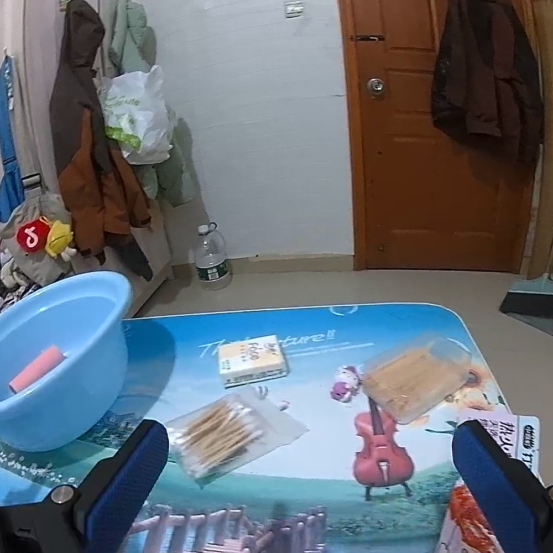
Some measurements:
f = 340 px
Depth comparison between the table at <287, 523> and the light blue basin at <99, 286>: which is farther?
The light blue basin.
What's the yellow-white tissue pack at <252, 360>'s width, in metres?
0.065 metres.
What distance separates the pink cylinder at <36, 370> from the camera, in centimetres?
31.9 centimetres.
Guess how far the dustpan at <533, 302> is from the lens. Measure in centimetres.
120.0 centimetres.
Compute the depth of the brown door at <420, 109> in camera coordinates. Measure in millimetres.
1203 millimetres.
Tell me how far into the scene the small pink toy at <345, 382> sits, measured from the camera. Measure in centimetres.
29.5 centimetres.
